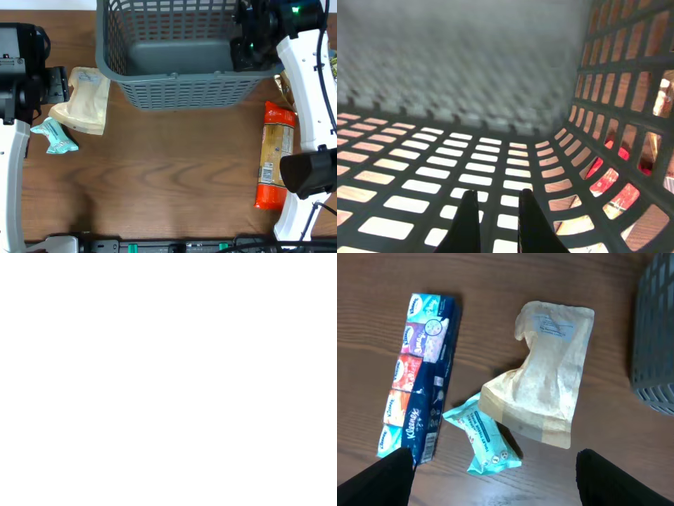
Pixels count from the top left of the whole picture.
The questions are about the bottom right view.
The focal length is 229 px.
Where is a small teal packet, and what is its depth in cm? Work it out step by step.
Position in the image: (481, 437)
Edge pixels: (461, 405), (500, 470)
Apparent span = sqrt((500 - 461)^2 + (470 - 405)^2) = 76 px
Physical span: about 11.6 cm
Distance from the camera = focal length * physical span / apparent span = 229 * 11.6 / 76 = 35.0 cm
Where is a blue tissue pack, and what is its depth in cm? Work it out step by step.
Position in the image: (420, 379)
Edge pixels: (394, 373), (448, 384)
Apparent span = sqrt((448 - 394)^2 + (384 - 373)^2) = 55 px
Physical span: about 8.6 cm
Distance from the camera = focal length * physical span / apparent span = 229 * 8.6 / 55 = 35.8 cm
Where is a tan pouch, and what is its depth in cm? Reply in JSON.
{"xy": [545, 373], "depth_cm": 34.5}
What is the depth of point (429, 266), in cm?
43.9
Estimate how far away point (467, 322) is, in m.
0.412
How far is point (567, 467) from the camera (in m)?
0.357
